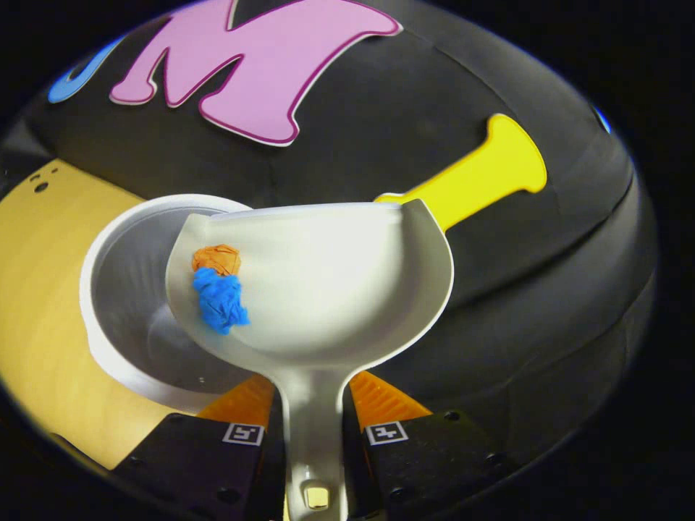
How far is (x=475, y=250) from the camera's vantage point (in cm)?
39.8

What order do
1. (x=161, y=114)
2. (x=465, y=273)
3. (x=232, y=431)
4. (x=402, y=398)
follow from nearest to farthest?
(x=232, y=431)
(x=402, y=398)
(x=161, y=114)
(x=465, y=273)

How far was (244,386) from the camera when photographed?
0.322ft

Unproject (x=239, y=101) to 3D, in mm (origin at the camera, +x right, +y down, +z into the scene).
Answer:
(-117, -220, 192)

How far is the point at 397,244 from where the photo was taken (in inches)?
7.14

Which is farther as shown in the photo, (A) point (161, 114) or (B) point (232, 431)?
(A) point (161, 114)

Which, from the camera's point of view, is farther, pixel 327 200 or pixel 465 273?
pixel 465 273

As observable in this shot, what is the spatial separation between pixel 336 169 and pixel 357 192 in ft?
0.162

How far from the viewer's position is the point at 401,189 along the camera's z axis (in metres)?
0.315

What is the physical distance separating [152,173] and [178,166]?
6.4 centimetres

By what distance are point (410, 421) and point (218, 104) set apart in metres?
0.360

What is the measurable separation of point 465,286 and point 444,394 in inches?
14.57

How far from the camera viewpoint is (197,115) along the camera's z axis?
20.6 centimetres

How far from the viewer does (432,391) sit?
1.779ft

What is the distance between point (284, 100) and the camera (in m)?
0.202

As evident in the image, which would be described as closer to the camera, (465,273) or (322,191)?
(322,191)

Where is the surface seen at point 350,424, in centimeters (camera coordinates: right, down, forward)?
(0.5, 7.8, 7.4)

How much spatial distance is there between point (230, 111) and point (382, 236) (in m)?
0.250

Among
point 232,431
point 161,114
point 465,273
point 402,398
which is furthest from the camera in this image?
point 465,273

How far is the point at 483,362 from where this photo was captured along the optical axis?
0.494 meters

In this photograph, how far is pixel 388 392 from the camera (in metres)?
0.101

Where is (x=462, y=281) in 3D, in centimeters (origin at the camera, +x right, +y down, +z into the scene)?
(26.3, 5.2, 47.6)

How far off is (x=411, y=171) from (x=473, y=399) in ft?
2.235
